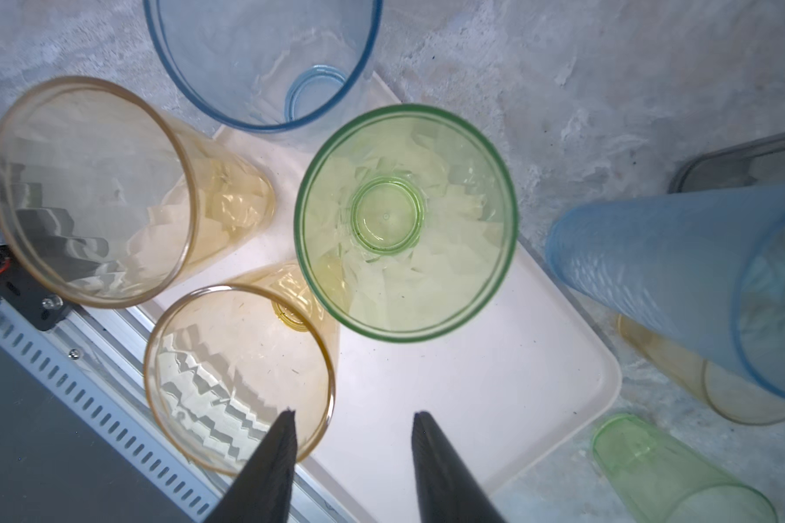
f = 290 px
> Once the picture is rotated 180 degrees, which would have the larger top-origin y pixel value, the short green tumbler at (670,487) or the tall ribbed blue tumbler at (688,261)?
the tall ribbed blue tumbler
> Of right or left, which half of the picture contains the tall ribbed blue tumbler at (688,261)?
right
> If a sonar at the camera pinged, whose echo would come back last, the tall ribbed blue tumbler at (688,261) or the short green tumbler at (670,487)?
the short green tumbler
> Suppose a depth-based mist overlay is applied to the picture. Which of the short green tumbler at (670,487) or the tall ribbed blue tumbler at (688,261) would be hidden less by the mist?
the tall ribbed blue tumbler
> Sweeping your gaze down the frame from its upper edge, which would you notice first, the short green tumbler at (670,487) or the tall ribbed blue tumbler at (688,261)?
the tall ribbed blue tumbler
